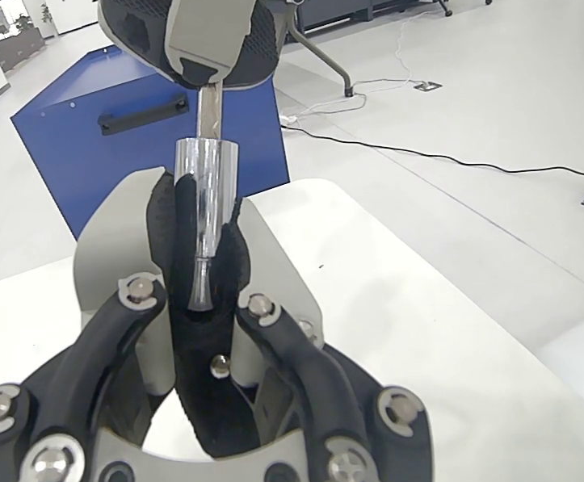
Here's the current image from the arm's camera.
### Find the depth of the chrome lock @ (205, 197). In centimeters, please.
11.2 cm or so.

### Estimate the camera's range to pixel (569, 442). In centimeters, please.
Estimated at 30.2 cm.

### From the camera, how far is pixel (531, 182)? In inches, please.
The camera is 63.0 in from pixel (531, 182).

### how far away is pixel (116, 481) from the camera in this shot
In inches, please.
About 2.3 in.

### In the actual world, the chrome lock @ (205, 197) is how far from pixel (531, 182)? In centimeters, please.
Estimated: 175.4 cm.

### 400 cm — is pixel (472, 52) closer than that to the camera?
yes

